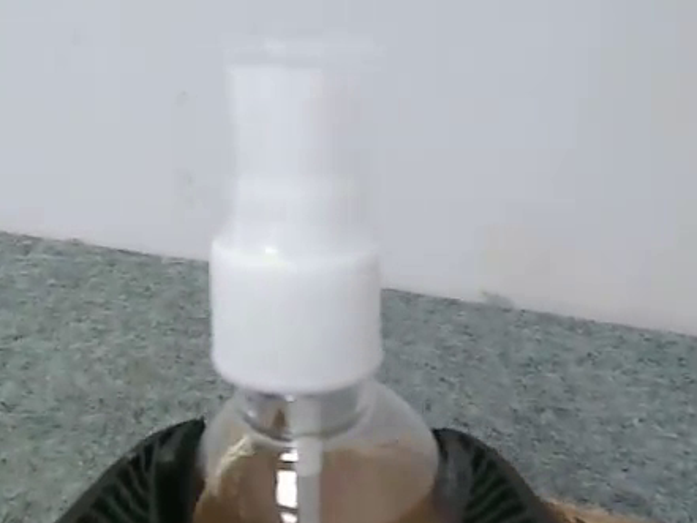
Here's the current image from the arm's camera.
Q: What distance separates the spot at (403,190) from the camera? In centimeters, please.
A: 41.0 centimeters
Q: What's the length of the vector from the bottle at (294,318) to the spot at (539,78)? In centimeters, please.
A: 29.3 centimeters
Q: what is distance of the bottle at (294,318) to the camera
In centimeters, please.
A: 10.7 centimeters
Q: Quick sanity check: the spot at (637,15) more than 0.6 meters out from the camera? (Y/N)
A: N
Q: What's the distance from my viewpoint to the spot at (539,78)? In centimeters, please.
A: 36.3 centimeters
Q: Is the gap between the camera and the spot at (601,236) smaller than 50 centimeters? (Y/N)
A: Y
